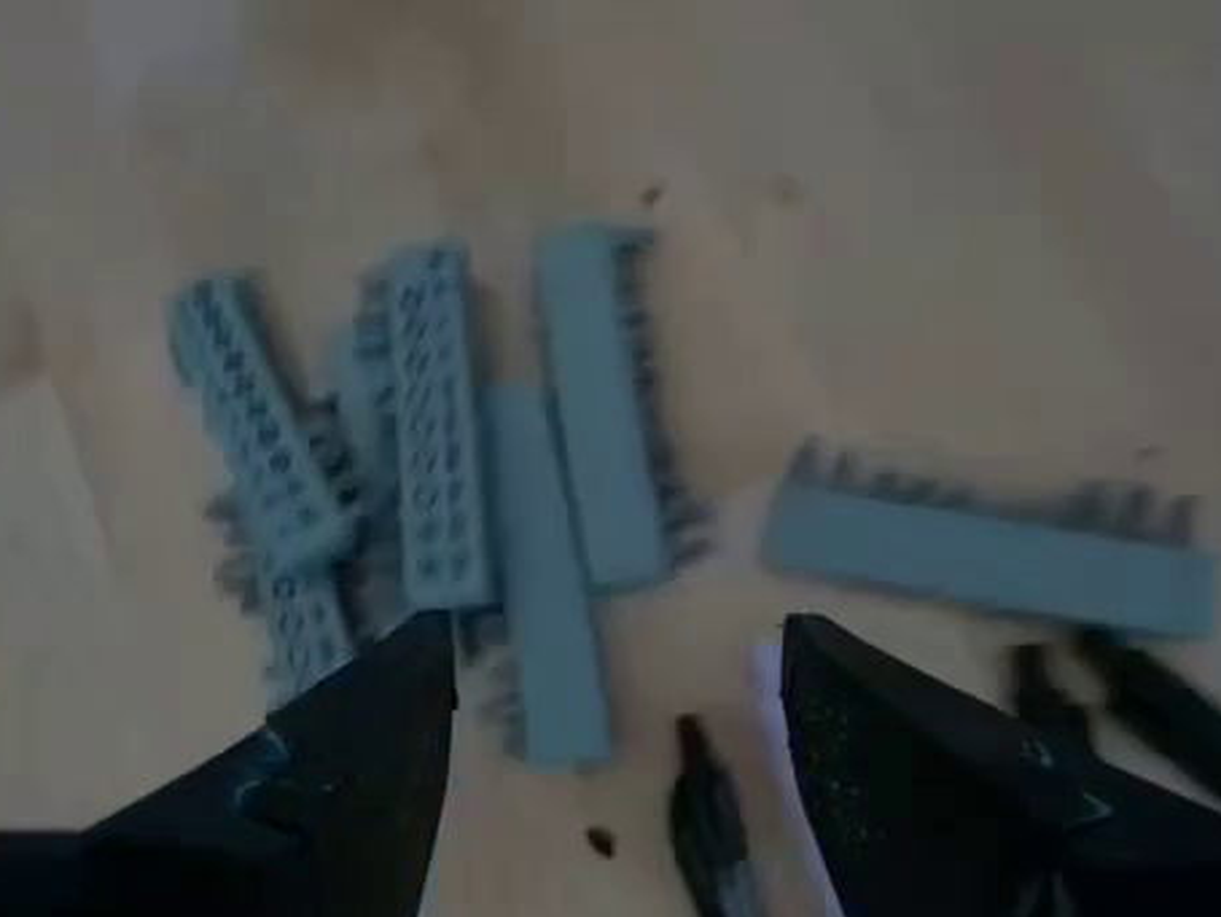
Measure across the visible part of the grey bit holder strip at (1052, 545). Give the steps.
True size: about 8.9 cm
Edges: (775, 501), (1213, 572)
Size in pixels = sqrt((1213 - 775)^2 + (572 - 501)^2) = 444 px
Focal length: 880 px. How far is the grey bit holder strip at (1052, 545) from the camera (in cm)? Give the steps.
Distance from the camera = focal length * true size / size in pixels = 880 * 8.9 / 444 = 17.6 cm
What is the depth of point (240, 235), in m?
0.234
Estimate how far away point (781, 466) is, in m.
0.200
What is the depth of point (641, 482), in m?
0.196
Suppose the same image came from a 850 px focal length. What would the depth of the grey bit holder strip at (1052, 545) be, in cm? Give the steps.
Distance from the camera = focal length * true size / size in pixels = 850 * 8.9 / 444 = 17.0 cm
